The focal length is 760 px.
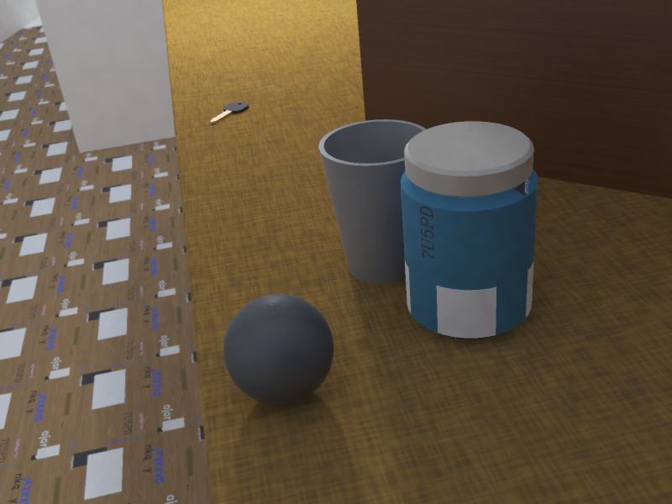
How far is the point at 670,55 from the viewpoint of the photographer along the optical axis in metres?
0.497

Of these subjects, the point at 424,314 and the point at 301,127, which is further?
the point at 301,127

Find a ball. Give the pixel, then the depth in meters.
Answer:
(278, 349), 0.365 meters

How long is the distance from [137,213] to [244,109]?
1.748m

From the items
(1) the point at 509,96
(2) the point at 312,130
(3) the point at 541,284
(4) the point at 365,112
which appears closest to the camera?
(3) the point at 541,284

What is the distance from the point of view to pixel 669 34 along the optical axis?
491 mm

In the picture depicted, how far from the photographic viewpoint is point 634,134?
0.536 meters

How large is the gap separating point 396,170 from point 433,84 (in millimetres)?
191

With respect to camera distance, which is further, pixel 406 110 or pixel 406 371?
pixel 406 110

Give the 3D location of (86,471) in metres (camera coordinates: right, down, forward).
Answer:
(-0.491, 0.433, 1.504)

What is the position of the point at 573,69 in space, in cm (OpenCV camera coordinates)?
(16.7, -12.8, 53.6)

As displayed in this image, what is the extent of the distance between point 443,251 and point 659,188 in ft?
0.766

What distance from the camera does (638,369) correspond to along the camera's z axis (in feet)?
1.302

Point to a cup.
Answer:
[369,194]

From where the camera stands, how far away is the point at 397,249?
1.546 feet

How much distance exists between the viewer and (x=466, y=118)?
60.0 cm

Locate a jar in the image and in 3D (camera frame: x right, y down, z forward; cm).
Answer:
(469, 228), at (6.7, -1.2, 38.5)

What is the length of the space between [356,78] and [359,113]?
104 millimetres

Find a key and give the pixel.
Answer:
(230, 110)

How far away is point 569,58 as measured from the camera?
0.534 metres

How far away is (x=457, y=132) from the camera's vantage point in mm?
415
